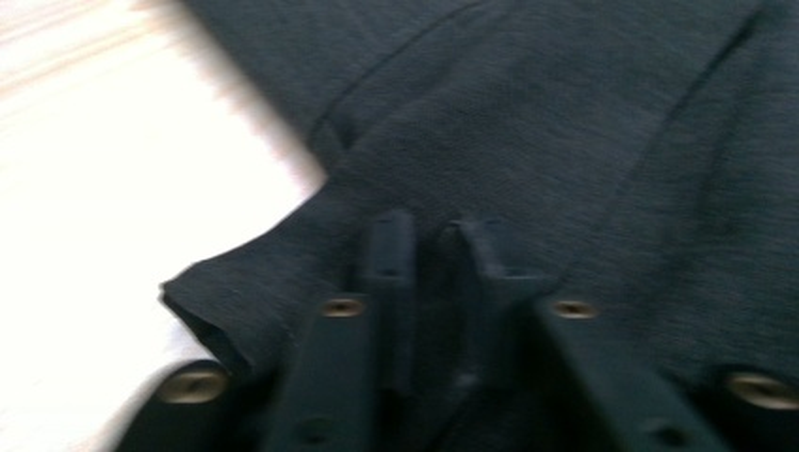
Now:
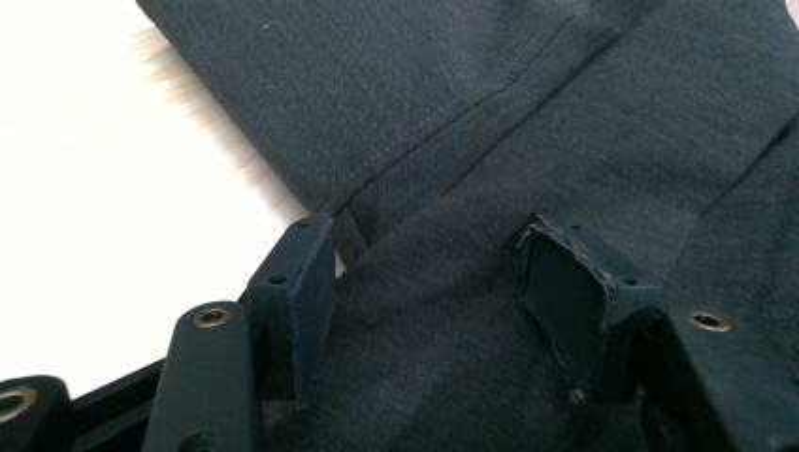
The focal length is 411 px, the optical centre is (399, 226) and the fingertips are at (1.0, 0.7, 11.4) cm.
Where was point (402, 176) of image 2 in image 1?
[377, 85]
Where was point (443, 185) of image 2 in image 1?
[416, 93]
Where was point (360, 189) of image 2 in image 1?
[338, 99]
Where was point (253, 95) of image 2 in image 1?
[238, 17]
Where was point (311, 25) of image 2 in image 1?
out of view
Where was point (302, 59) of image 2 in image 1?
out of view
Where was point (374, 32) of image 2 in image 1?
out of view
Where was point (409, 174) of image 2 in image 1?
[384, 83]
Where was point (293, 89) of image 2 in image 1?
[275, 10]
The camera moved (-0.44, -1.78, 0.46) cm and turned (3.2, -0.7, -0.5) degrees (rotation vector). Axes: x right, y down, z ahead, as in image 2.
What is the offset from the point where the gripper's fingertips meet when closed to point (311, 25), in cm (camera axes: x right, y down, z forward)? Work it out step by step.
Same point in image 1: out of view, so can't triangulate
Depth: about 15.1 cm
Right of the camera = (x - centre x) * depth / focal length = (311 - 399) * 15.1 / 411 = -3.2 cm
Down from the camera = (y - centre y) * depth / focal length = (25 - 226) * 15.1 / 411 = -7.4 cm
Offset = (right, down, depth) - fingertips = (-3.2, -7.4, 15.1) - (1.0, 0.7, 11.4) = (-4.2, -8.1, 3.7) cm
Between the fingers? no
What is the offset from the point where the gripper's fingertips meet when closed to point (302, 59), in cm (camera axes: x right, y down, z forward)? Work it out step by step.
Same point in image 1: out of view, so can't triangulate
Depth: about 14.4 cm
Right of the camera = (x - centre x) * depth / focal length = (302 - 399) * 14.4 / 411 = -3.4 cm
Down from the camera = (y - centre y) * depth / focal length = (59 - 226) * 14.4 / 411 = -5.9 cm
Offset = (right, down, depth) - fingertips = (-3.4, -5.9, 14.4) - (1.0, 0.7, 11.4) = (-4.4, -6.6, 3.0) cm
Between the fingers? no
